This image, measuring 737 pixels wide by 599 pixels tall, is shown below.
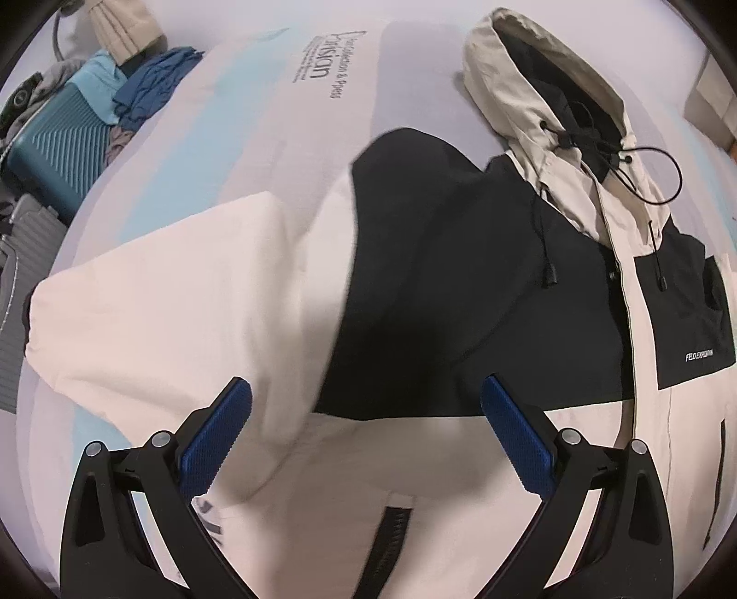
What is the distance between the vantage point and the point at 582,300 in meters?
0.154

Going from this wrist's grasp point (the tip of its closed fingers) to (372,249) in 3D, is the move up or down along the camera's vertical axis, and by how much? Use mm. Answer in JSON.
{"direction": "up", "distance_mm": 61}

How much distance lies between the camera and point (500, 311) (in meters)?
0.148

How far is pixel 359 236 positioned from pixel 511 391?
3.84 inches

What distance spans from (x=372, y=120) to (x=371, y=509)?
0.340 m

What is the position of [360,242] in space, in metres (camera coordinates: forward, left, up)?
(0.136, 0.003, 0.030)

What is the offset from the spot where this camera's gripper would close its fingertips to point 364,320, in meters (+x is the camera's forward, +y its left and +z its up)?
(0.002, 0.001, 0.027)

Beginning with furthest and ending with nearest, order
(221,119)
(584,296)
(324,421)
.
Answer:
(221,119) → (584,296) → (324,421)

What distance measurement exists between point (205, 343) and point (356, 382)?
97 millimetres

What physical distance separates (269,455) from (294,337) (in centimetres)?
6.3

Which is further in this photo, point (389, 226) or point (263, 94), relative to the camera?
point (263, 94)

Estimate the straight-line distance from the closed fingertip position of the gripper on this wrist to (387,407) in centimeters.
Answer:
2.0

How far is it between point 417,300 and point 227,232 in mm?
135

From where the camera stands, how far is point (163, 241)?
0.667ft

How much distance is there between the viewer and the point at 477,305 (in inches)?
5.69

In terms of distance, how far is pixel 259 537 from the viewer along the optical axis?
105 mm

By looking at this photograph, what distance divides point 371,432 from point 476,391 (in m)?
0.060

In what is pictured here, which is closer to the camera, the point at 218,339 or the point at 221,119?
the point at 218,339

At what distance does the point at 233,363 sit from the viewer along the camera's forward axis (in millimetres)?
141

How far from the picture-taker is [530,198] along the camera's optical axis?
0.179 m

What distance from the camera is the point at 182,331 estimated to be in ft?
0.529

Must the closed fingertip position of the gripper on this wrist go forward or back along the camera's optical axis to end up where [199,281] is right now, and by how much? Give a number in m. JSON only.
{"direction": "forward", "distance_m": 0.041}

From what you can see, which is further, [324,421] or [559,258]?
[559,258]

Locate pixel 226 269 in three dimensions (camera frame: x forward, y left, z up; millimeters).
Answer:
(163, 88, 22)

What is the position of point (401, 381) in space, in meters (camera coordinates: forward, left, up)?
(0.135, -0.017, -0.038)

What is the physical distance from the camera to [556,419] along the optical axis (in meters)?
0.130

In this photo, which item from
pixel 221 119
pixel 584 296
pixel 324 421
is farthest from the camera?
pixel 221 119
